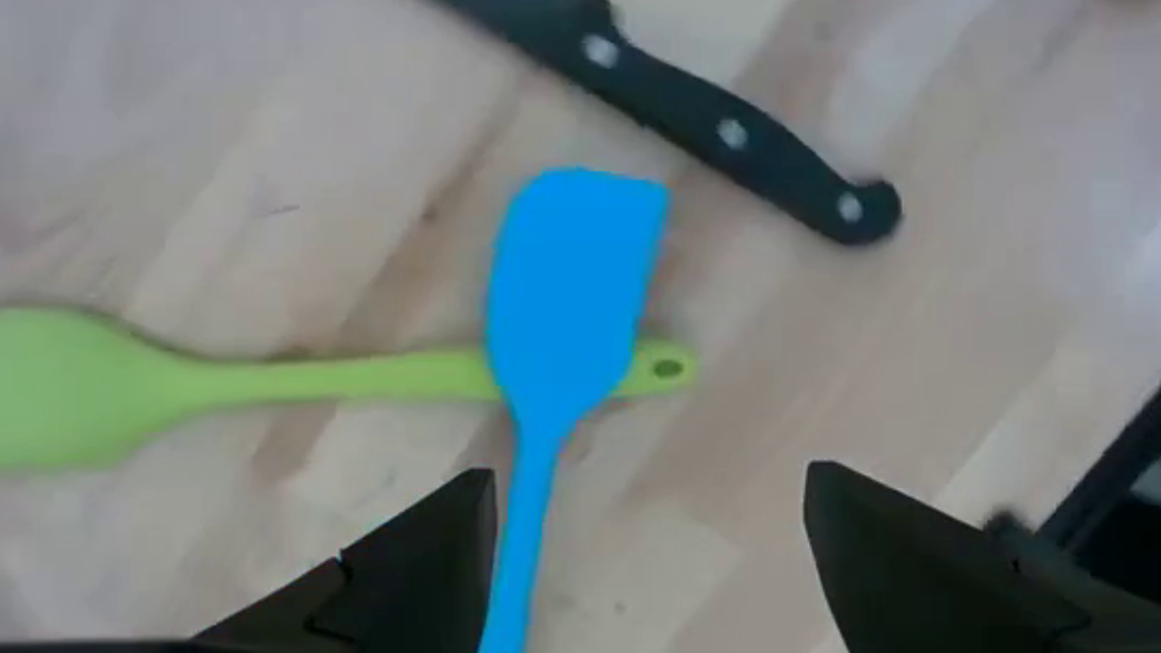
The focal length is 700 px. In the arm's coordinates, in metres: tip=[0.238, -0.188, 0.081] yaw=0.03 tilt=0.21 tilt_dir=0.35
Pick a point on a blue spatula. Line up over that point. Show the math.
Blue spatula: at (545, 403)
Spot straight below the gripper: (566, 362)
Gap right in the picture ≈ -0.006 m
Gap up in the picture ≈ -0.012 m
Picture right, in the arm's axes = (cos(yaw), sin(yaw)) = (cos(0.03), sin(0.03)) = (1.000, 0.030)
Picture up, in the arm's axes = (-sin(yaw), cos(yaw)) = (-0.030, 1.000)
Move = gap right * picture right + gap up * picture up = -0.006 * (1.000, 0.030) + (-0.012) * (-0.030, 1.000) = (-0.006, -0.012) m
New position = tip + move = (0.238, -0.188) + (-0.006, -0.012) = (0.232, -0.200) m
Length of the move = sqrt((-0.006)^2 + (-0.012)^2) = 0.013 m
Lined up to begin with (within 0.02 m)? 0.013 < 0.02, so yes
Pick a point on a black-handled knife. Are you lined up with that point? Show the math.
Black-handled knife: at (662, 103)
Spot straight below the gripper: (566, 362)
Gap right in the picture ≈ 0.027 m
Gap up in the picture ≈ 0.063 m
Picture right, in the arm's axes = (cos(yaw), sin(yaw)) = (cos(0.03), sin(0.03)) = (1.000, 0.030)
Picture up, in the arm's axes = (-sin(yaw), cos(yaw)) = (-0.030, 1.000)
Move = gap right * picture right + gap up * picture up = 0.027 * (1.000, 0.030) + 0.063 * (-0.030, 1.000) = (0.025, 0.064) m
New position = tip + move = (0.238, -0.188) + (0.025, 0.064) = (0.263, -0.124) m
Length of the move = sqrt(0.025^2 + 0.064^2) = 0.069 m
Lined up (within 0.02 m)? 0.069 >= 0.02, so no
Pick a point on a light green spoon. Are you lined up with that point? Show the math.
Light green spoon: at (106, 386)
Spot straight below the gripper: (566, 362)
Gap right in the picture ≈ -0.119 m
Gap up in the picture ≈ -0.005 m
Picture right, in the arm's axes = (cos(yaw), sin(yaw)) = (cos(0.03), sin(0.03)) = (1.000, 0.030)
Picture up, in the arm's axes = (-sin(yaw), cos(yaw)) = (-0.030, 1.000)
Move = gap right * picture right + gap up * picture up = -0.119 * (1.000, 0.030) + (-0.005) * (-0.030, 1.000) = (-0.119, -0.009) m
New position = tip + move = (0.238, -0.188) + (-0.119, -0.009) = (0.119, -0.197) m
Length of the move = sqrt((-0.119)^2 + (-0.009)^2) = 0.119 m
Lined up (within 0.02 m)? 0.119 >= 0.02, so no
